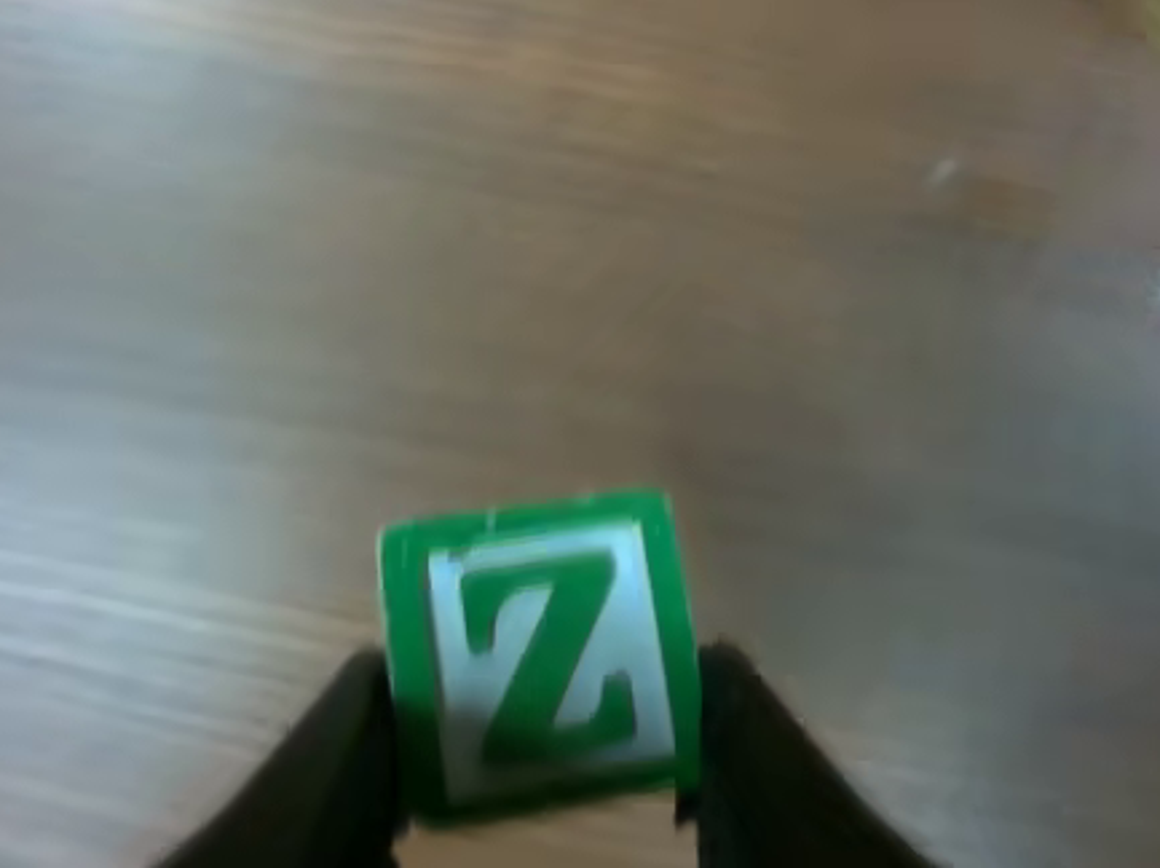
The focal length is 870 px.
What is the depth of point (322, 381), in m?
0.204
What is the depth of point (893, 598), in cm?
22.0
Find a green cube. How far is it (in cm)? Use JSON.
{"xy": [531, 590], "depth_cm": 9.1}
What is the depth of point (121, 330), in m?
0.201
